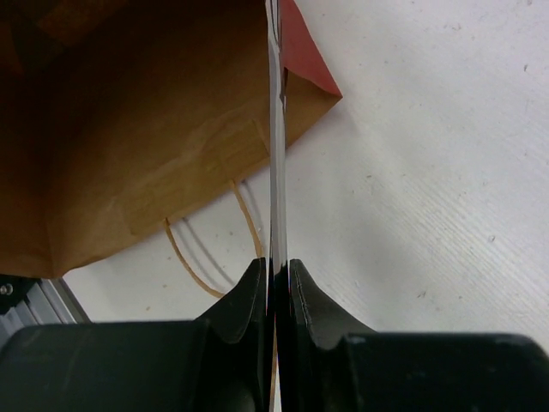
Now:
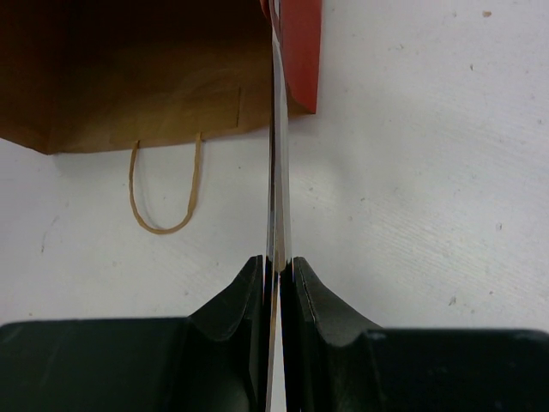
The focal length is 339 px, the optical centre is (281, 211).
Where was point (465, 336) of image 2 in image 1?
on the gripper
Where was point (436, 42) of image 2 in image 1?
[497, 29]
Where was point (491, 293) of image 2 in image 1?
[460, 297]
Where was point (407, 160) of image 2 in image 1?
[423, 150]
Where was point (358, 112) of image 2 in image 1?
[391, 88]
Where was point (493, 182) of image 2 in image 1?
[502, 194]
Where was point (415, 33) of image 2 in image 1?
[478, 14]
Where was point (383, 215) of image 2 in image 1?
[384, 197]
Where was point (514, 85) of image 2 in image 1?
out of view
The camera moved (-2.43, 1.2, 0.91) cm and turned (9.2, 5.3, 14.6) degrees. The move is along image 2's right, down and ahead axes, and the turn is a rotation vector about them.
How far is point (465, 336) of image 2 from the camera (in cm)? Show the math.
Same point in image 1: it moves with the camera, so can't triangulate
Depth by eye ~ 3.3 cm
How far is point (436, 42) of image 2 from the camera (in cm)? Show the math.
Same point in image 1: (497, 29)
Lens distortion: small
Corrected for the turn = (497, 29) rotated by (-9.2, -5.3, -14.6) degrees = (402, 62)
Parallax in x = 402 - 436 = -34 px
Pixels from centre = 402 - 281 = 121 px
Depth = (focal length * move right - pixels from centre * move ahead) / parallax = (339 * (-2.43) - 121 * 0.91) / (-34) = (-823.77 - 110.11) / (-34) = -933.88 / (-34) = 27.5 cm
